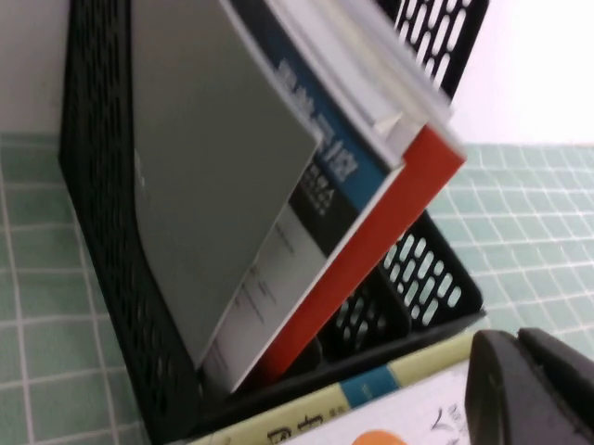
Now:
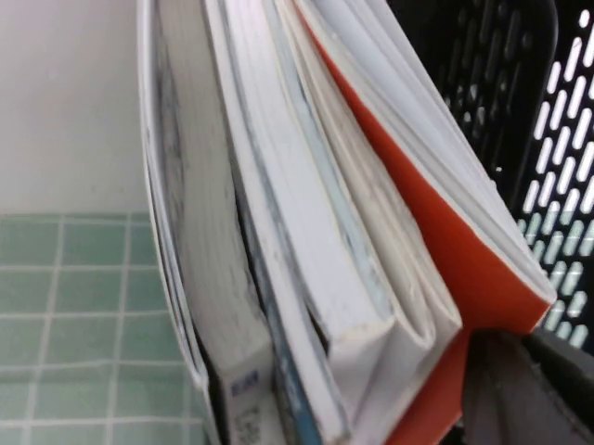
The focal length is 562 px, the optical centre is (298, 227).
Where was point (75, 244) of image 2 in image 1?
out of view
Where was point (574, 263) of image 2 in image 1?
hidden
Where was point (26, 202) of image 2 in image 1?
out of view
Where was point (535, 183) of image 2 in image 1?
hidden
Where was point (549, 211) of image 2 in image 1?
hidden
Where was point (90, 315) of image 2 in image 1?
out of view
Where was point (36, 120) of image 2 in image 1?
out of view
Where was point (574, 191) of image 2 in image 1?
hidden
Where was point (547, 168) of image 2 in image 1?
hidden
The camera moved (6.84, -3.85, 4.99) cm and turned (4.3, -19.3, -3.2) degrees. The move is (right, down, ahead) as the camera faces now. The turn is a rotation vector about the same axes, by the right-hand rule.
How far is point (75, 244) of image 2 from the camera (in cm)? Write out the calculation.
Same point in image 1: out of view, so can't triangulate
Estimated depth: about 45.9 cm
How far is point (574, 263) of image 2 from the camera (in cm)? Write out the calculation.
Same point in image 1: hidden, so can't triangulate
Estimated depth: about 39.2 cm
